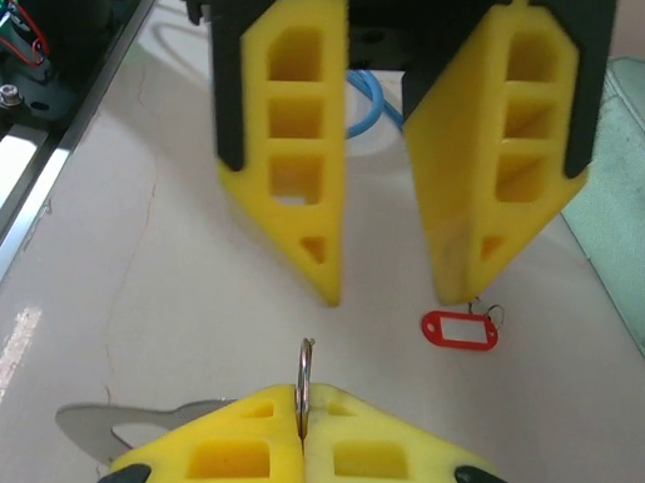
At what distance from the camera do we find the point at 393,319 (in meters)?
0.295

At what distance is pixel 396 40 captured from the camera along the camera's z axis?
0.141 m

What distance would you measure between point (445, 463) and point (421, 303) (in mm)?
247

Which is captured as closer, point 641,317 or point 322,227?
point 322,227

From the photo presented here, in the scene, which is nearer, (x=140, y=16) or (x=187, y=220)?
(x=187, y=220)

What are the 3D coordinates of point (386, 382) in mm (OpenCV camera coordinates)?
(34, 76, 270)

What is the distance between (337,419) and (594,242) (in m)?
0.356

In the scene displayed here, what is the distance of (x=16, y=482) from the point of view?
19.1 cm

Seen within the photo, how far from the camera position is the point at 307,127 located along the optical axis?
10.3cm

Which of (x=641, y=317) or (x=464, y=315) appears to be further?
(x=641, y=317)

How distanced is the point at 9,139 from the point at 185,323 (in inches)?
6.37

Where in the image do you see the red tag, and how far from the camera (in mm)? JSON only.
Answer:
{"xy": [459, 329], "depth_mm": 302}

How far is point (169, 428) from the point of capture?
221 mm

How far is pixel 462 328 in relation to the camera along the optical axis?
0.304 metres

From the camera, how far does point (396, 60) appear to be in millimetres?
149

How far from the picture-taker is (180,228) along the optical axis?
28.5cm

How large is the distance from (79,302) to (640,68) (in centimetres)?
43.3

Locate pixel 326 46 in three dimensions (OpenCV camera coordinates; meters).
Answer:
(0.001, -0.038, 0.095)
